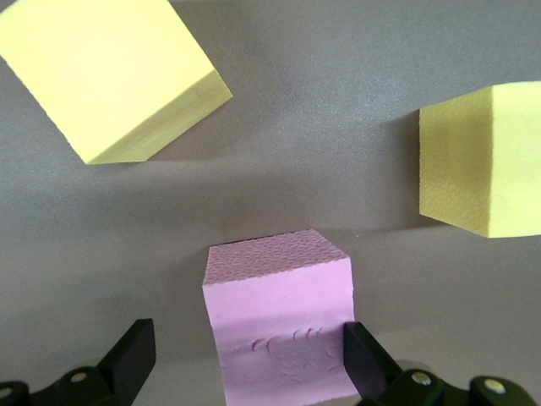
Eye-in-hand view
<question>The gripper is over the pink block located at (279, 291) and must go to the yellow block located at (479, 135). Which way across the image should it move, left or right?</question>
<answer>right</answer>
<question>Camera's-eye view: which sideways move, right or left, would carry the gripper clear of the yellow block located at (479, 135)?</question>
<answer>left</answer>
